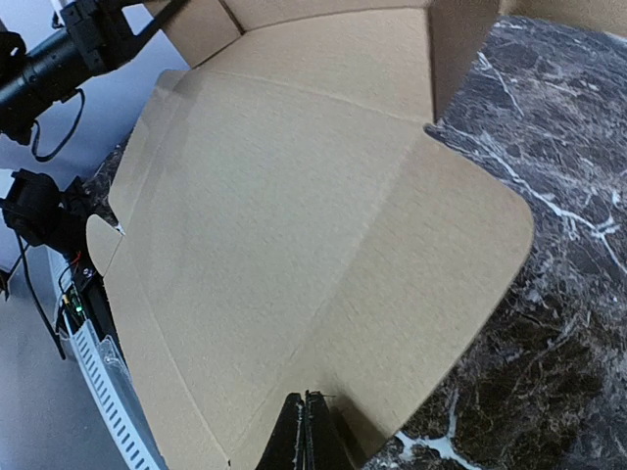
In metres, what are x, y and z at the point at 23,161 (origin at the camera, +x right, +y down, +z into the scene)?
(-0.552, -0.147, 0.486)

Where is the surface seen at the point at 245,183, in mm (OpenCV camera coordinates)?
(-32, -28, 177)

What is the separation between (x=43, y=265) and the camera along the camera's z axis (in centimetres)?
48.1

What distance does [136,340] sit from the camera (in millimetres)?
225

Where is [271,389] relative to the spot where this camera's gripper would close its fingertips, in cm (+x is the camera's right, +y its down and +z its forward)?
(-1.3, 0.8, 2.8)

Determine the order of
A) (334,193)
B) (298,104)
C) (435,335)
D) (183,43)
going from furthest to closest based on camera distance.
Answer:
(183,43) > (298,104) > (334,193) > (435,335)

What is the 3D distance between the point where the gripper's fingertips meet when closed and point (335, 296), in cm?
4.0

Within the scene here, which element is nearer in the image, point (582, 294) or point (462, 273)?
point (462, 273)

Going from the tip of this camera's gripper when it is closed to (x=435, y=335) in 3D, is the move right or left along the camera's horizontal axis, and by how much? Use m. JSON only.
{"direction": "right", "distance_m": 0.036}

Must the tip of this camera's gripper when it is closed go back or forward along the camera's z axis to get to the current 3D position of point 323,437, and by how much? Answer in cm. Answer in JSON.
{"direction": "back", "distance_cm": 2.6}

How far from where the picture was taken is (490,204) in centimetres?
8.7

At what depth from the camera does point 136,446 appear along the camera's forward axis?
26.4cm

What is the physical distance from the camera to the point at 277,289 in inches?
5.40

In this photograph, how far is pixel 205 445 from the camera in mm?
141

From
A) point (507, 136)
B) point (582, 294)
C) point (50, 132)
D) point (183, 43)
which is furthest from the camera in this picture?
point (50, 132)

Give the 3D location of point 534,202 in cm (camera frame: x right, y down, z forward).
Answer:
(20.4, -3.0, 24.9)

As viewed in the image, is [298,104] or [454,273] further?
[298,104]

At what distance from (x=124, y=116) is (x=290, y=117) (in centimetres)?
58.8

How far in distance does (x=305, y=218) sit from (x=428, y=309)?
0.07m

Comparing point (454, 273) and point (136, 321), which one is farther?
point (136, 321)

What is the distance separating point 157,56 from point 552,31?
70.3 cm

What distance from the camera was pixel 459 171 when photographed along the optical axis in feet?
0.32

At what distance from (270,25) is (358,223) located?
0.648ft

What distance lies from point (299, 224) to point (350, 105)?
0.06 m

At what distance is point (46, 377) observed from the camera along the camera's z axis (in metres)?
0.35

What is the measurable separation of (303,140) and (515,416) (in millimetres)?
232

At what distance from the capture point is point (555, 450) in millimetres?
157
